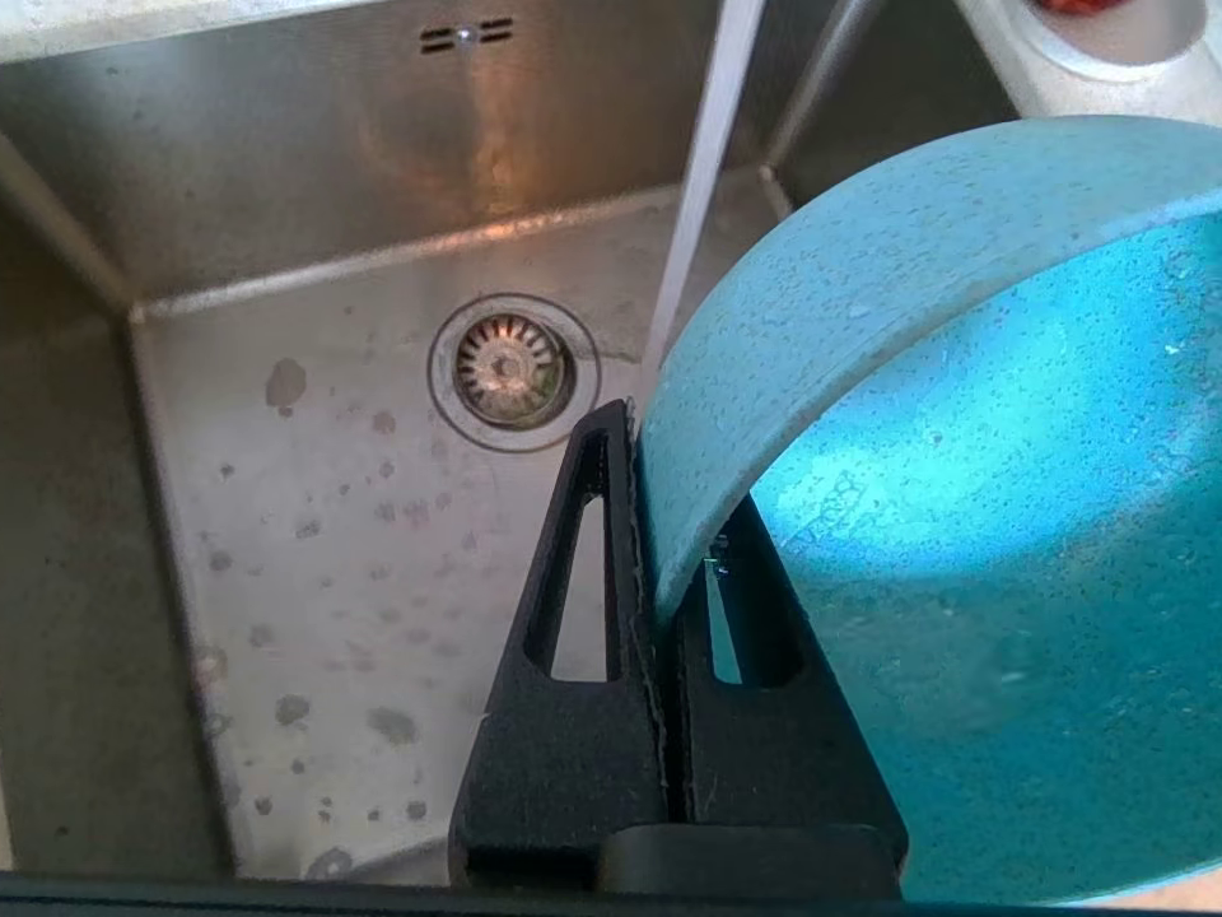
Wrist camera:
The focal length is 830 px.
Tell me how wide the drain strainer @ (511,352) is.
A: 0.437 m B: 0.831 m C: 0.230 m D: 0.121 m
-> D
